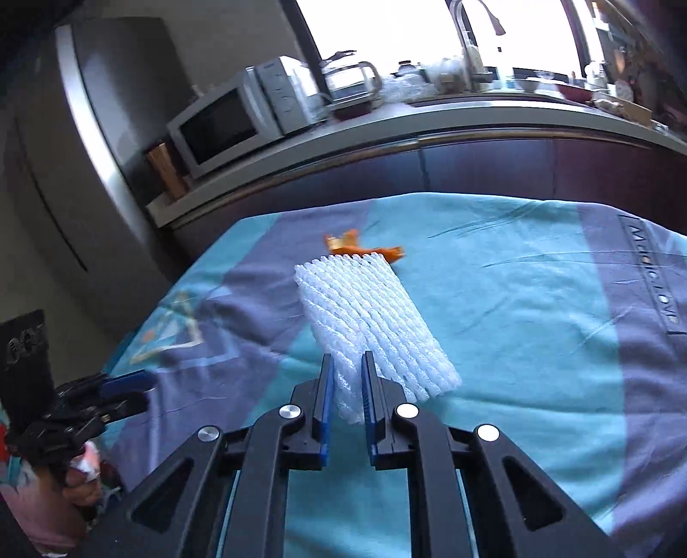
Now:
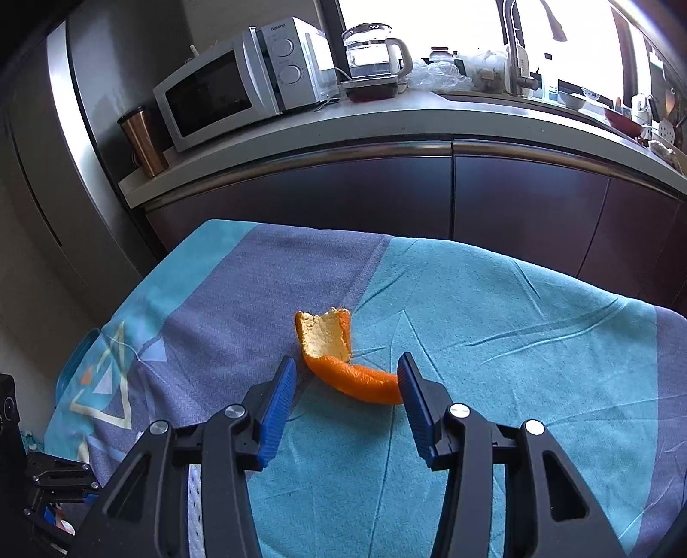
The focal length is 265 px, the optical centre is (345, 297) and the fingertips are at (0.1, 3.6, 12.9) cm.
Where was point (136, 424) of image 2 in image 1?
[208, 337]
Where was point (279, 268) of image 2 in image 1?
[306, 229]
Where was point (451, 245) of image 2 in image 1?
[415, 194]
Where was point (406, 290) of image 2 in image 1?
[388, 221]
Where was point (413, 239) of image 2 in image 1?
[391, 197]
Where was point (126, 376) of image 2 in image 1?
[193, 316]
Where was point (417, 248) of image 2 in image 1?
[393, 199]
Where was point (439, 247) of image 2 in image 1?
[407, 196]
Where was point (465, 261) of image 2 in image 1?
[424, 200]
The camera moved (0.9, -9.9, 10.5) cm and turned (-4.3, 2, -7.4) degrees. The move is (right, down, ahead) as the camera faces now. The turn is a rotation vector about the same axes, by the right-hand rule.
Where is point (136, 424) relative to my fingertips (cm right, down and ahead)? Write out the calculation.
In image 1: (208, 337)
Lens distortion: too large to triangulate
Estimated depth: about 14.7 cm
Right of the camera: about -17.2 cm
Down from the camera: about 10.4 cm
Offset = (right, down, depth) - fingertips = (-17.2, 10.4, 14.7) - (0.1, 3.6, 12.9) = (-17.3, 6.8, 1.8) cm
Between the fingers? no
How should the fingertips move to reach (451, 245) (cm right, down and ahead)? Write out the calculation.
In image 1: (415, 194)
Lens distortion: too large to triangulate
Estimated depth: about 19.6 cm
Right of the camera: about 8.4 cm
Down from the camera: about -4.2 cm
Offset = (right, down, depth) - fingertips = (8.4, -4.2, 19.6) - (0.1, 3.6, 12.9) = (8.3, -7.8, 6.7) cm
Between the fingers? no
